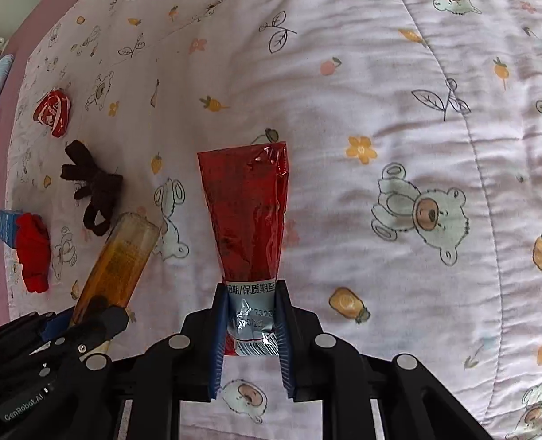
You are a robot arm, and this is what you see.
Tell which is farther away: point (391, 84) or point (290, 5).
Point (290, 5).
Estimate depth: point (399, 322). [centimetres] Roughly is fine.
13 cm.
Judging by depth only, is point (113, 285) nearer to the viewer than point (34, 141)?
Yes.
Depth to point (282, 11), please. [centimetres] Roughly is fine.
16 cm.
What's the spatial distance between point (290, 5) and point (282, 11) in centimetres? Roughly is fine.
1 cm.
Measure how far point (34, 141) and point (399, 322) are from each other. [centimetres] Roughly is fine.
51 cm.
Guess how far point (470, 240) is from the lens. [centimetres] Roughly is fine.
12 cm.
